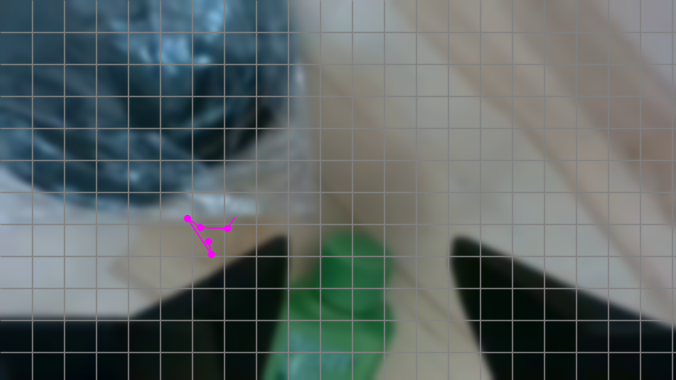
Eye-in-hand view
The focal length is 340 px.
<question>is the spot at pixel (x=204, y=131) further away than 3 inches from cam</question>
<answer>yes</answer>
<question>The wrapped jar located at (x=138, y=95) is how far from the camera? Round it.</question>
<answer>4 inches</answer>
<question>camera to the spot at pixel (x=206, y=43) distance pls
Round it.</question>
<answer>4 inches</answer>
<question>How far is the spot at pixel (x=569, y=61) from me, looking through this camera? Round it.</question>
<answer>4 inches</answer>
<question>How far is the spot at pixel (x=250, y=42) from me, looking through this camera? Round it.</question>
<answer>4 inches</answer>
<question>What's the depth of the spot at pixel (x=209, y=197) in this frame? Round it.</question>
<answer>4 inches</answer>
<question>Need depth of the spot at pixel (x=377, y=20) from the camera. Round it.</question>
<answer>4 inches</answer>
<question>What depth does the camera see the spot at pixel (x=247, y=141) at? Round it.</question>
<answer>4 inches</answer>
